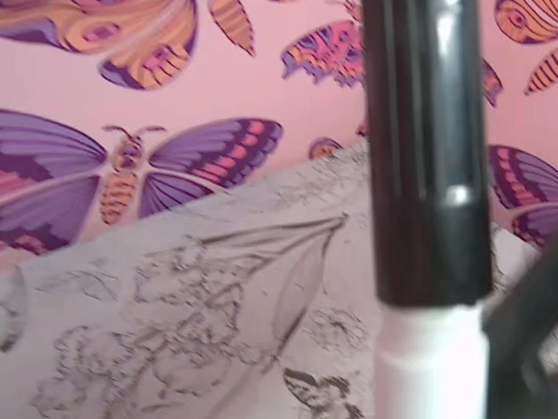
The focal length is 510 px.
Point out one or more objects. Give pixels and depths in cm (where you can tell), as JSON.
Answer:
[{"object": "black cap", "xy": [425, 116]}, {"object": "capped pen", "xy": [429, 391], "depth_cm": 5.3}]

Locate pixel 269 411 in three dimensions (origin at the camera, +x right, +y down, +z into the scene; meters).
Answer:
(-0.003, 0.151, 0.431)

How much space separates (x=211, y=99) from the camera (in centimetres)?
61.5

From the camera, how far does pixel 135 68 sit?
55.0cm

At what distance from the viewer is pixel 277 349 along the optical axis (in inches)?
18.93

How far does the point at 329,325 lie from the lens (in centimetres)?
50.3

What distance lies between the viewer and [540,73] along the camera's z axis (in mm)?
586

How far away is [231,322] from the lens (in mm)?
505

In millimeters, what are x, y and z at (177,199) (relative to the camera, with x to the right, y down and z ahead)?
(-107, -11, 649)

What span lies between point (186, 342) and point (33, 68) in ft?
0.82

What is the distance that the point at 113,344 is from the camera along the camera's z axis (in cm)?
48.5

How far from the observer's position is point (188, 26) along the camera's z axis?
1.836 feet

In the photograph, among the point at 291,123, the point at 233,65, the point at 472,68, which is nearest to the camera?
the point at 472,68

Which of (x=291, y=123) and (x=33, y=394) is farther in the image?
(x=291, y=123)

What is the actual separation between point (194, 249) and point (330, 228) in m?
0.15

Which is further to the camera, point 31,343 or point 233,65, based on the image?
point 233,65

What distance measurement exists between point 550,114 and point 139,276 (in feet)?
1.64

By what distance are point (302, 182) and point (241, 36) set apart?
189mm
